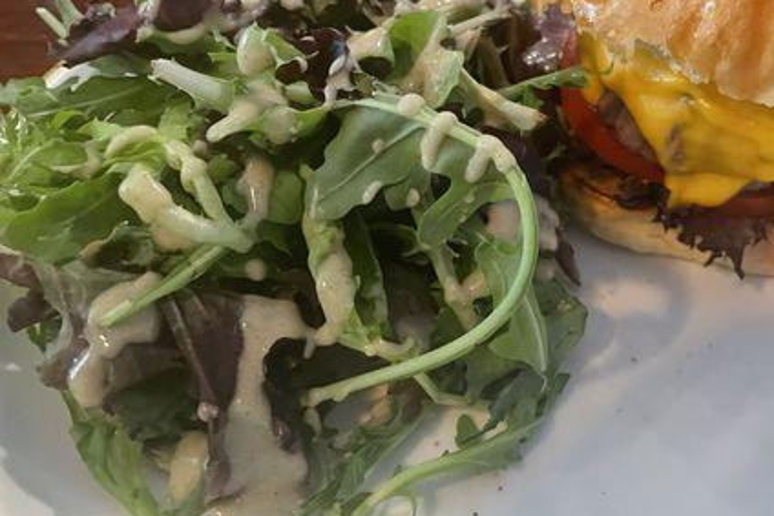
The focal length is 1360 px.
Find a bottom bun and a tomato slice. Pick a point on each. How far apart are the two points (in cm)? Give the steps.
Bottom bun: at (760, 254), depth ≈ 32.4 cm
Tomato slice: at (599, 130), depth ≈ 32.7 cm
Offset in the image plane ≈ 4.8 cm
Depth offset = 32.7 − 32.4 = 0.3 cm
Distance = √(offset in the image plane² + depth offset²) = √(4.8² + 0.3²) = 4.8 cm
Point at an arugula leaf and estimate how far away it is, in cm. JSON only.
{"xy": [522, 319], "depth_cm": 27.5}
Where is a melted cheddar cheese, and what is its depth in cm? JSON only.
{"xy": [760, 132], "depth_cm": 30.5}
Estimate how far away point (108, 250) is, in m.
0.272
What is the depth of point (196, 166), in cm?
27.1
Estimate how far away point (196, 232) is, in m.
0.264
